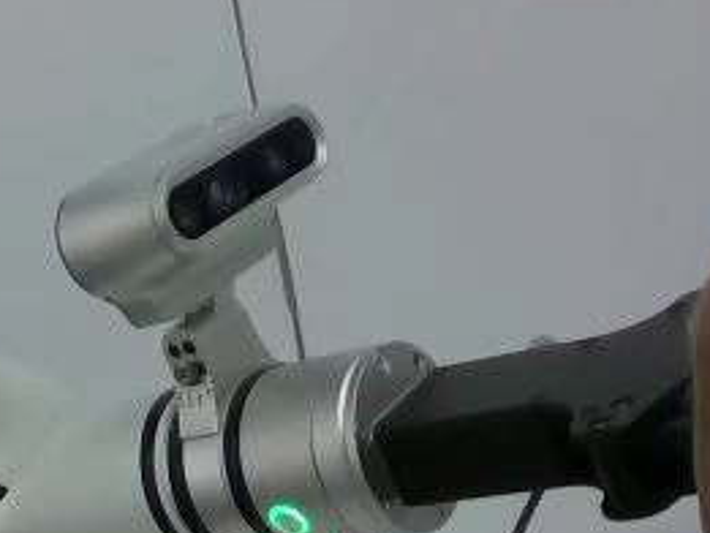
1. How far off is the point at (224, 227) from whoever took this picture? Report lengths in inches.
21.1 in.
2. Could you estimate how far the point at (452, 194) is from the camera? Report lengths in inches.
It's roughly 34.4 in from the lens.
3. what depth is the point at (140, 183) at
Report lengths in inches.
Estimated at 20.7 in.
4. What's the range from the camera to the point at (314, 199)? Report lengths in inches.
I'd estimate 33.9 in.
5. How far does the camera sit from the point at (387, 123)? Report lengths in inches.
That's 34.1 in.
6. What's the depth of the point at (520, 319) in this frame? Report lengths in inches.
Around 34.8 in.
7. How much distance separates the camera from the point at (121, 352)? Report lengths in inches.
The camera is 33.3 in from the point at (121, 352).
